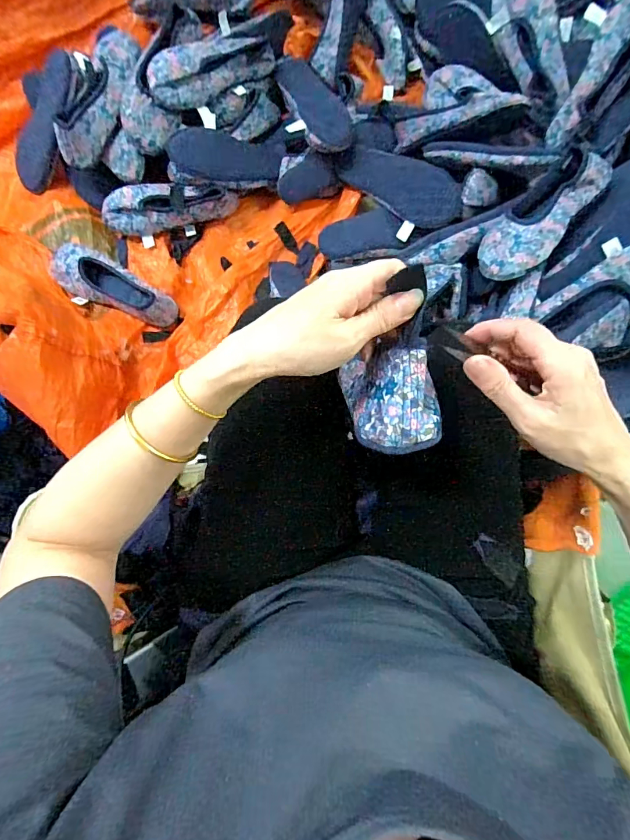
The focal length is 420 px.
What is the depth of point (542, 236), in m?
0.669
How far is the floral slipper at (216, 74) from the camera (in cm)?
76.7
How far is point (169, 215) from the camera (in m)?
0.807
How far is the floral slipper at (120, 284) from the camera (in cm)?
80.7
